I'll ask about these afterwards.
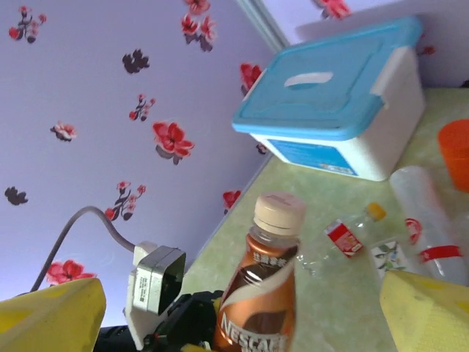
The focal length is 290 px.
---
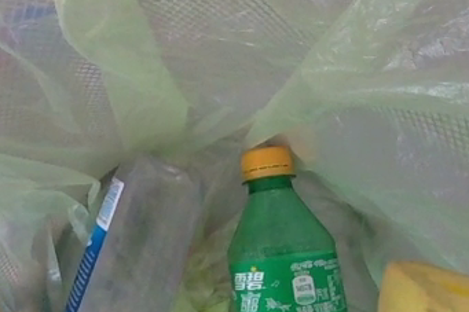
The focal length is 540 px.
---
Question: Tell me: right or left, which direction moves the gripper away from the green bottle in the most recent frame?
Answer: left

